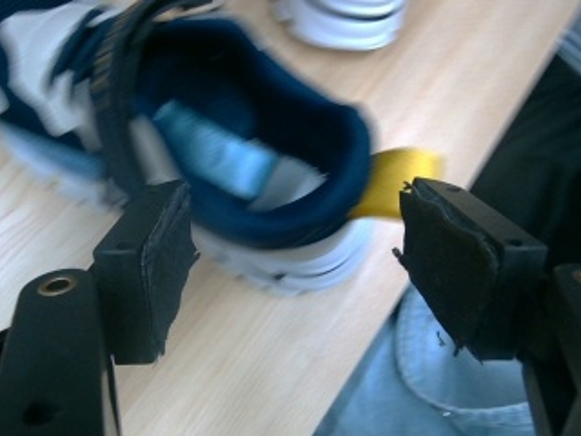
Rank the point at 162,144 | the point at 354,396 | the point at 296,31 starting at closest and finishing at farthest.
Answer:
the point at 162,144
the point at 296,31
the point at 354,396

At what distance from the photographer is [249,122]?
166mm

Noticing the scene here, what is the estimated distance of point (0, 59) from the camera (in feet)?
0.520

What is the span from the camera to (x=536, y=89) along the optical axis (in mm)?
341

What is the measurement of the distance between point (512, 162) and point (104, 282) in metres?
0.310

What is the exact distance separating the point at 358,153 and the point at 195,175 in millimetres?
62

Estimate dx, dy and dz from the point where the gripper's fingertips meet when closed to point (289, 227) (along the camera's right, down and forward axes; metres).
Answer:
(0.000, 0.008, 0.024)

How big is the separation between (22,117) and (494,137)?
10.54 inches

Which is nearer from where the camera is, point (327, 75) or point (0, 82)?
point (0, 82)

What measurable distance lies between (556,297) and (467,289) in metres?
0.017

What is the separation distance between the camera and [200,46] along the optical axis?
6.20 inches

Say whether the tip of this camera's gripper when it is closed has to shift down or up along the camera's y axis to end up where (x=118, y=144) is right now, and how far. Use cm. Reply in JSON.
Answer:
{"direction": "up", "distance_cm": 2.2}

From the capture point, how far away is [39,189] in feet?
0.650

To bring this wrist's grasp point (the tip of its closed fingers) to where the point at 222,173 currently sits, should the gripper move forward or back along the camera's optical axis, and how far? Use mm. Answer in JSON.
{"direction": "forward", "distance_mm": 52}

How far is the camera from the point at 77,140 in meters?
0.160

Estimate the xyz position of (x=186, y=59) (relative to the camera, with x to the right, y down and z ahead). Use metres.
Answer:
(-0.043, -0.065, 0.160)

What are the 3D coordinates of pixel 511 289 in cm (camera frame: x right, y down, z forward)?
(4.2, 1.4, 7.6)

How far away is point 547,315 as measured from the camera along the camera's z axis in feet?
0.233

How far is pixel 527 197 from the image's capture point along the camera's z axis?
0.287 meters

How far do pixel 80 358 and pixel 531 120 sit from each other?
1.192ft

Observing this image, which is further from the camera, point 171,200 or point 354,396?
point 354,396

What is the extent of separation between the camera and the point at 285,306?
21.3 centimetres

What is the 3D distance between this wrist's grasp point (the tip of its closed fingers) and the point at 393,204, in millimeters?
39

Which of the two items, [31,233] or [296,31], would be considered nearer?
[31,233]

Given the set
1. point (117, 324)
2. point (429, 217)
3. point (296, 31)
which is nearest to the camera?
point (117, 324)

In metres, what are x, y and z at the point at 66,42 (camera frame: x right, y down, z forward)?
(-0.091, -0.071, 0.155)

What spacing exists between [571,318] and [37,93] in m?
0.186
